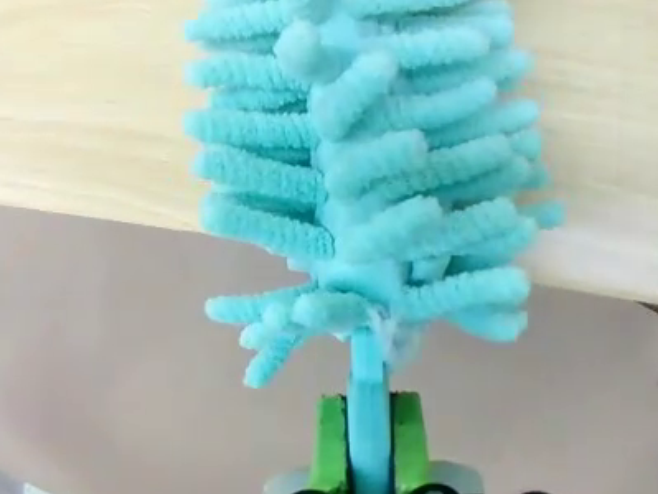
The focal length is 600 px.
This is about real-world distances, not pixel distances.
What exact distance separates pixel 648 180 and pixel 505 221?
71mm

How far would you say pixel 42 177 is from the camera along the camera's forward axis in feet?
0.732

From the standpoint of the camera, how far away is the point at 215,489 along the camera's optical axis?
1.875ft

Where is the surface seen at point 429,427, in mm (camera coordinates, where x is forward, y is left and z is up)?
(511, -91, -159)

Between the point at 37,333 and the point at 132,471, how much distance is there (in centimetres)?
19.7

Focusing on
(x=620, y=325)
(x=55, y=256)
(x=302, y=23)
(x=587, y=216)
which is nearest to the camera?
(x=302, y=23)

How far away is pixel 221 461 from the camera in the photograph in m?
0.569

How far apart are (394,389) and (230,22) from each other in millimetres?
442

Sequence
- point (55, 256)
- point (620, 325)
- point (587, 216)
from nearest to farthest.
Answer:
point (587, 216) < point (620, 325) < point (55, 256)

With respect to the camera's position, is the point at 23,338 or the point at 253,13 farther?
the point at 23,338

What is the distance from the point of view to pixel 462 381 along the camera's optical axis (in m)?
0.504

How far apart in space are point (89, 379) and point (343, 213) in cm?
58.5

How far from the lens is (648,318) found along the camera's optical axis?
0.458 m

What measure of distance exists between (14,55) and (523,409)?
461 mm

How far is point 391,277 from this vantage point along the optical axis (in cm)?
11.6

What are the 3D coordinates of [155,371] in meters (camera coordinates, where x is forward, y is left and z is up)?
(0.588, 0.177, -0.127)

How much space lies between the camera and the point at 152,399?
591mm

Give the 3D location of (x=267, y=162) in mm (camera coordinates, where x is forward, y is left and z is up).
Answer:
(121, 12, 17)

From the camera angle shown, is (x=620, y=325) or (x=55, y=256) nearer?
(x=620, y=325)

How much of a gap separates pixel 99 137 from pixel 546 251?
6.43 inches

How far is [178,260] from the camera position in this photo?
578 millimetres

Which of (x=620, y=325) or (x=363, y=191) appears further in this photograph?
(x=620, y=325)

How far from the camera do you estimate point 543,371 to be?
0.484 meters
